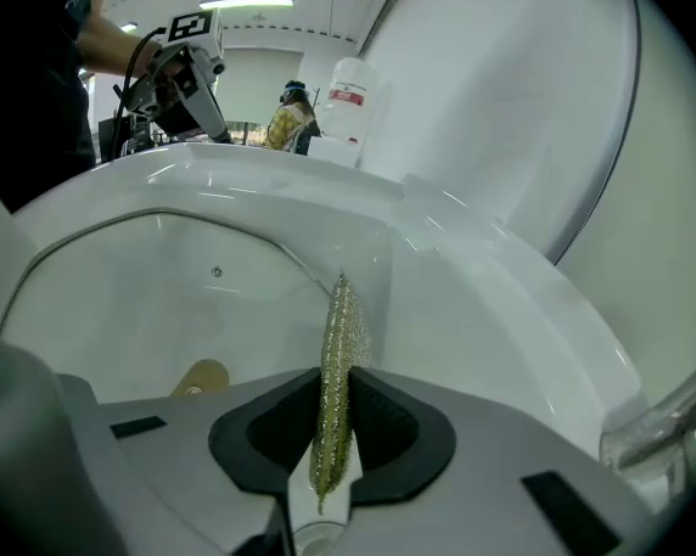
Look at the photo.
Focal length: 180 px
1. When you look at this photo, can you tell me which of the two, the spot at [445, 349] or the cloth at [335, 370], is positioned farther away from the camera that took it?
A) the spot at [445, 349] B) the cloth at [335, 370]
A
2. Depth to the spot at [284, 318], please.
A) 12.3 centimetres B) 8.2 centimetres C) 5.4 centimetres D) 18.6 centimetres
D
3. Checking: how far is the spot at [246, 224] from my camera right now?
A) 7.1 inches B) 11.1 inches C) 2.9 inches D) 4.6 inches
A
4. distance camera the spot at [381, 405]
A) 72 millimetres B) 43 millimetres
A
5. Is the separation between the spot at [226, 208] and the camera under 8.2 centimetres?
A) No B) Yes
A
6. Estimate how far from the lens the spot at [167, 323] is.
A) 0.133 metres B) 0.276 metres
A
